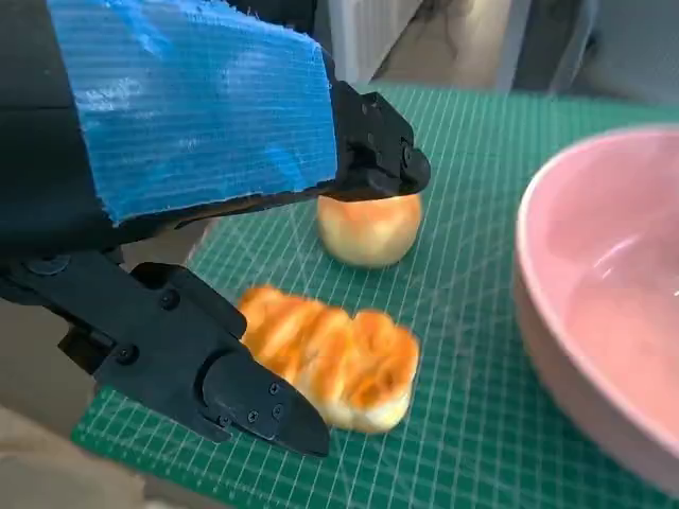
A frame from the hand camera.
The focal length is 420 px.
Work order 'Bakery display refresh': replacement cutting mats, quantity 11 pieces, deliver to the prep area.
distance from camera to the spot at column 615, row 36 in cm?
85.5

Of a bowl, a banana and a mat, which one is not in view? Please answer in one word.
Banana

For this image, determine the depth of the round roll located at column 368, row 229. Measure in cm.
27.0

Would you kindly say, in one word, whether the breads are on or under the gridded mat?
On

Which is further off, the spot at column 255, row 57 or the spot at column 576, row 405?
spot at column 576, row 405

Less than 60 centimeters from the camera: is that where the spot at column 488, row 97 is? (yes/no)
Yes

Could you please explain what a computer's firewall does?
A firewall monitors network traffic and blocks connections that its rules do not allow.

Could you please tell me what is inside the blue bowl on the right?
The bowl is pink, and no contents are visible.

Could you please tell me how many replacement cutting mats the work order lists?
11 pieces

